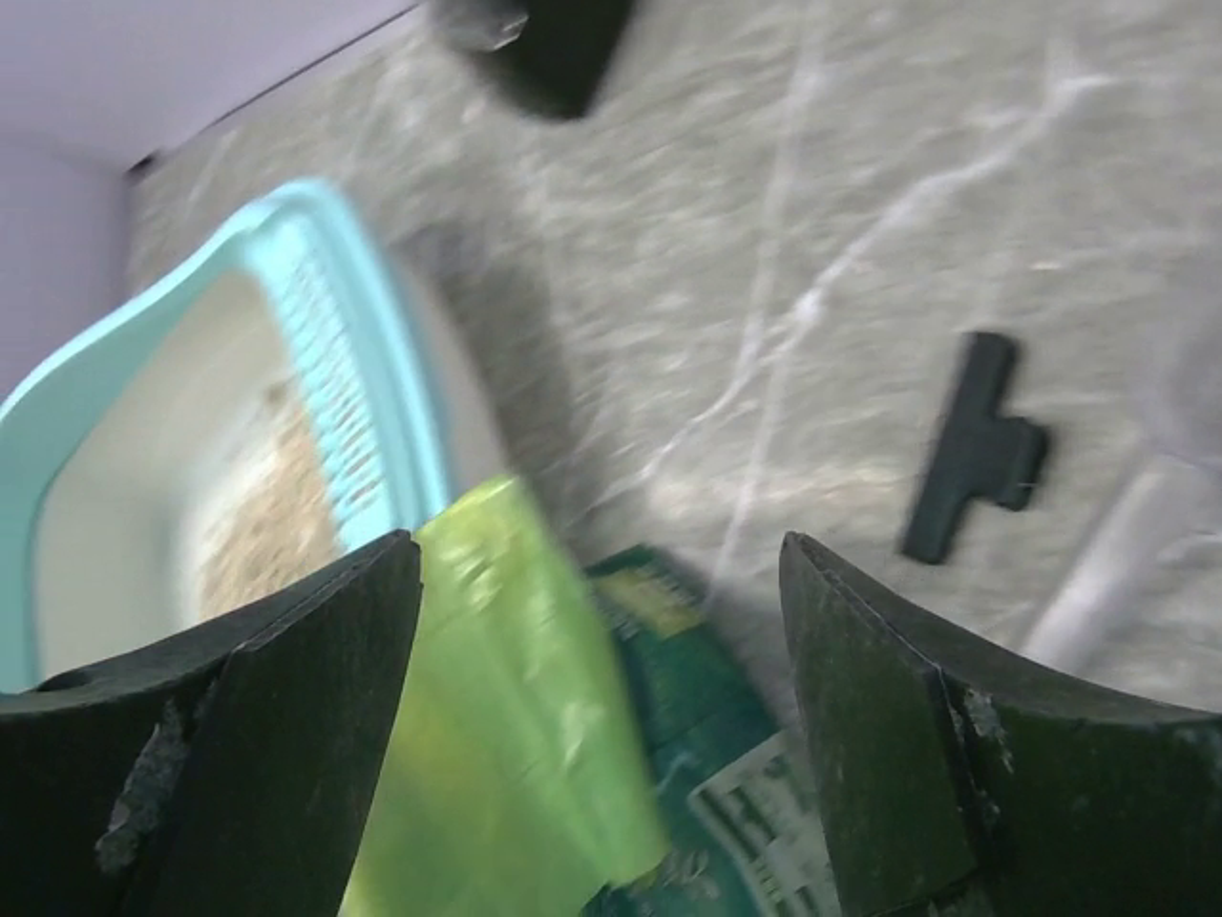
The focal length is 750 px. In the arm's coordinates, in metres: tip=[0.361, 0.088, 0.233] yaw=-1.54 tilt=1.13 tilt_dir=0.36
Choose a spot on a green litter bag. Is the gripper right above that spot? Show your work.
Green litter bag: at (516, 807)
Going straight down, the gripper lands at: (902, 558)
Gap right in the picture ≈ -0.079 m
Gap up in the picture ≈ -0.078 m
Picture right, in the arm's axes = (cos(yaw), sin(yaw)) = (cos(-1.54), sin(-1.54)) = (0.031, -1.000)
Picture up, in the arm's axes = (-sin(yaw), cos(yaw)) = (1.000, 0.031)
Move = gap right × picture right + gap up × picture up = -0.079 × (0.031, -1.000) + (-0.078) × (1.000, 0.031) = (-0.080, 0.077) m
New position = tip + move = (0.361, 0.088) + (-0.080, 0.077) = (0.281, 0.165) m
Distance to move = √((-0.080)² + 0.077²) = 0.111 m
Lined up (within 0.02 m)? 0.111 ≥ 0.02, so no
